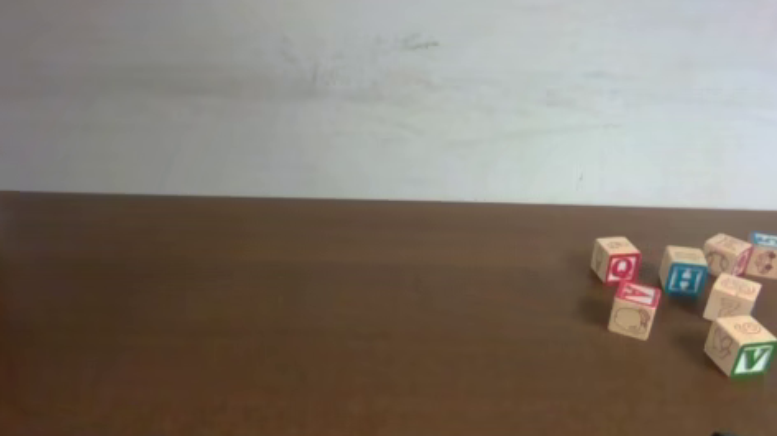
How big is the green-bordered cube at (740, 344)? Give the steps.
Actual size ≈ 4.8 cm
Edges: (716, 320), (766, 370)
Size in pixels = sqrt((766 - 716)^2 + (370 - 320)^2) = 71 px
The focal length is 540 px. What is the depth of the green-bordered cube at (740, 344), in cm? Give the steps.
Depth = focal length * actual size / size in pixels = 540 * 4.8 / 71 = 36.5 cm
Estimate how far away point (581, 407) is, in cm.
34.2
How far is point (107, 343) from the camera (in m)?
0.384
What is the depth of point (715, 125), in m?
0.575
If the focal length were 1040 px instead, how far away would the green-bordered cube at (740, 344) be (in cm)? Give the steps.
Depth = focal length * actual size / size in pixels = 1040 * 4.8 / 71 = 70.3 cm
